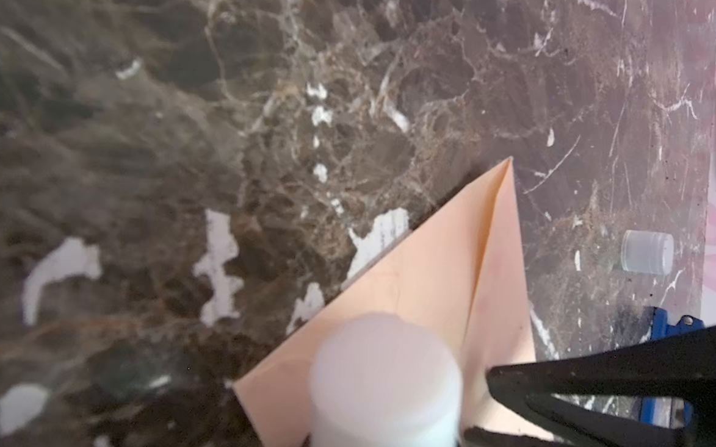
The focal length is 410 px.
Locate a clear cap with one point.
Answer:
[644,250]

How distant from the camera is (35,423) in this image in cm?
6.3

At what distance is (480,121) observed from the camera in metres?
0.14

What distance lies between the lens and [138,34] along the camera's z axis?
7.0cm

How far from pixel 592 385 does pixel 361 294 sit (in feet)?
0.25

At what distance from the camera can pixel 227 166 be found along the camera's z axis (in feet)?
0.27

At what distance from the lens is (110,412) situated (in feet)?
0.23

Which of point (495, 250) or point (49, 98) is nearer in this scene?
point (49, 98)

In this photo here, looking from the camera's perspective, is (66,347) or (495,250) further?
(495,250)

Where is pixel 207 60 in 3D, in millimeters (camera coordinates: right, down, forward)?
(-28, -28, 77)

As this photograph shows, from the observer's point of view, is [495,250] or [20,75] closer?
[20,75]

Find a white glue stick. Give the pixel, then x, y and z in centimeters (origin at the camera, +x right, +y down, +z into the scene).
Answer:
(385, 412), at (0.4, 2.4, 5.5)

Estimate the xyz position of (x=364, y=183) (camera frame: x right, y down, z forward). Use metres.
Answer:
(0.002, -0.010, 0.105)

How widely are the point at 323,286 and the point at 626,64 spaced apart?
258 millimetres

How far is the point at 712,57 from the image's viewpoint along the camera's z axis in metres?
0.49

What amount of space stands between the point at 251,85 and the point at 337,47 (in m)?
0.03

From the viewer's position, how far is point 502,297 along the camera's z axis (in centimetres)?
15.1

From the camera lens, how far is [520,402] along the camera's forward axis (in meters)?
0.14
